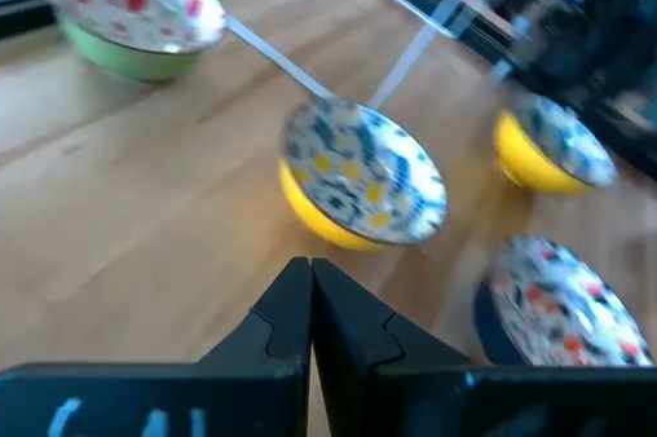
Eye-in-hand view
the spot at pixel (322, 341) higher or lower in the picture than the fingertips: lower
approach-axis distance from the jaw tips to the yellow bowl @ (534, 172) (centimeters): 27.8
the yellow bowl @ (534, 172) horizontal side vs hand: right
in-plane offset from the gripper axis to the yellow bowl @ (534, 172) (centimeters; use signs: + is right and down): 22.8, 4.5
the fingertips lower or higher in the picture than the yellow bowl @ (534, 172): lower
